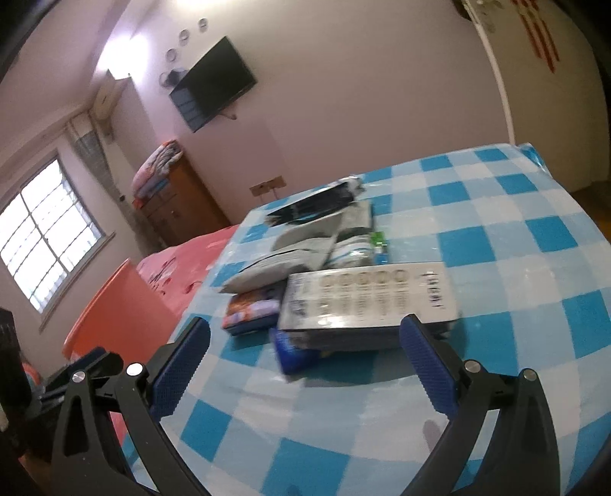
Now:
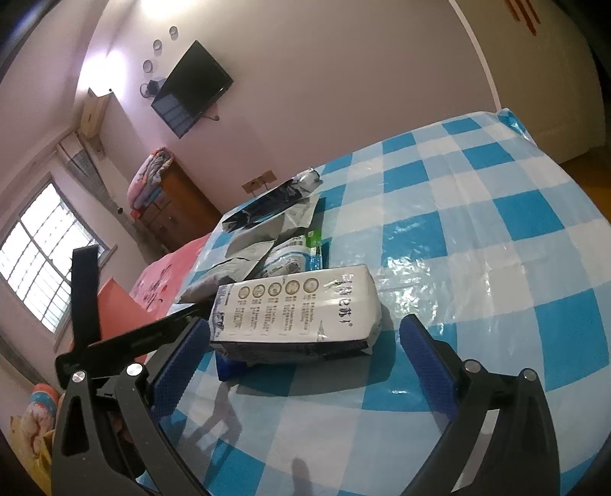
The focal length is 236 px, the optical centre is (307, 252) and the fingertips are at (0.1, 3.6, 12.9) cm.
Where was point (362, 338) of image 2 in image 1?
[454, 319]
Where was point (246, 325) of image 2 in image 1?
[337, 312]
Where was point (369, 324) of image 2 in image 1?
[456, 309]
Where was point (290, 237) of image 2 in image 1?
[352, 235]
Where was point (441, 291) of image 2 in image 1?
[495, 287]
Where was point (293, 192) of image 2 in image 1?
[346, 194]
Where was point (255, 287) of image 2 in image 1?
[340, 276]
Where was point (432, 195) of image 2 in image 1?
[476, 212]
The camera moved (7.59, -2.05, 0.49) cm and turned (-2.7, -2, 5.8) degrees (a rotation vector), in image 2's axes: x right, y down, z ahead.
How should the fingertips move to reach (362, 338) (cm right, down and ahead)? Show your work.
Same point in image 1: (454, 319)
Lens distortion: too large to triangulate
Estimated depth ≈ 12.6 cm
Right of the camera ≈ 3.2 cm
Down from the camera ≈ 4.9 cm
Offset = (right, down, depth) - fingertips = (3.2, 4.9, 12.6) - (0.1, 3.6, 12.9) = (3.1, 1.3, -0.3) cm
Between the fingers? maybe
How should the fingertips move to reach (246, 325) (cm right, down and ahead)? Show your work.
Same point in image 1: (337, 312)
Lens distortion: small
Without the rotation = (337, 312) rotated by (2.7, 2, -5.8) degrees = (350, 297)
Disparity in x = 350 - 246 = 104 px
Pixels from centre = 350 - 307 = 43 px
Depth = (focal length · move right - pixels from centre · move ahead) / disparity = (236 · 7.59 - 43 · 0.49) / 104 = (1791.24 - 21.07) / 104 = 1770.17 / 104 = 17.0 cm
Right of the camera ≈ -4.6 cm
Down from the camera ≈ 5.6 cm
Offset = (right, down, depth) - fingertips = (-4.6, 5.6, 17.0) - (0.1, 3.6, 12.9) = (-4.7, 2.0, 4.1) cm
Between the fingers? no
